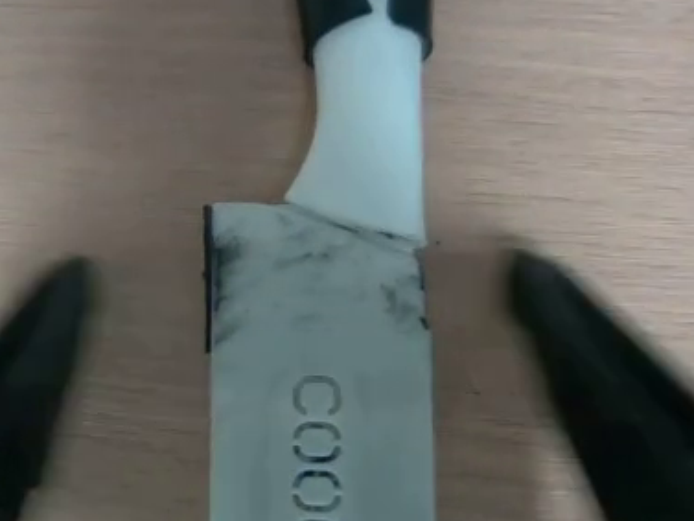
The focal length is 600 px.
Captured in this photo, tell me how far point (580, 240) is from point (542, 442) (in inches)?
1.71

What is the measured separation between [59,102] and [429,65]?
81 millimetres

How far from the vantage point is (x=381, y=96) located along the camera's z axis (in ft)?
0.403

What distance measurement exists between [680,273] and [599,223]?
0.019 metres

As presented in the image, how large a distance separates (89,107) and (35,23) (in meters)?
0.022

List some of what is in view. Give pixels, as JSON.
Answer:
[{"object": "knife", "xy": [319, 378]}]

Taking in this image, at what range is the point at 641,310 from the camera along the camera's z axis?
0.137 metres

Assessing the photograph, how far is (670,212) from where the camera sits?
140 mm

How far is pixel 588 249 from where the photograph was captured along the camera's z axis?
137 millimetres

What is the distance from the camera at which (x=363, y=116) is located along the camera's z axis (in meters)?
0.122

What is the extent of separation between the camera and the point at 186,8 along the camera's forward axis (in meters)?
0.130

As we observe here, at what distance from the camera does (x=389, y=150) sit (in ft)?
0.401

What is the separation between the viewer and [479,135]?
13.7 cm

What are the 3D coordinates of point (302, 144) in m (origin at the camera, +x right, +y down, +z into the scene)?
(-0.010, -0.025, 0.130)

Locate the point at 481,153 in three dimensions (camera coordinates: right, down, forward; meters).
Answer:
(0.028, -0.023, 0.137)
